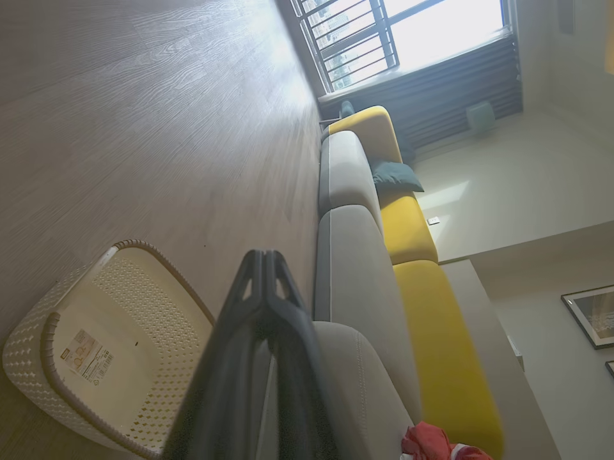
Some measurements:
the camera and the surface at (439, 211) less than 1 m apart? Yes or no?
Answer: No
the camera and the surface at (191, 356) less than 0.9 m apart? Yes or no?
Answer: Yes
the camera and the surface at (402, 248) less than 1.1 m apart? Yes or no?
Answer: No
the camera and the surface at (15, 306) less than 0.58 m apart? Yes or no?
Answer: Yes
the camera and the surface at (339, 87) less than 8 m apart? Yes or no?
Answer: Yes
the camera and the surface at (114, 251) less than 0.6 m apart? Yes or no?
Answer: Yes
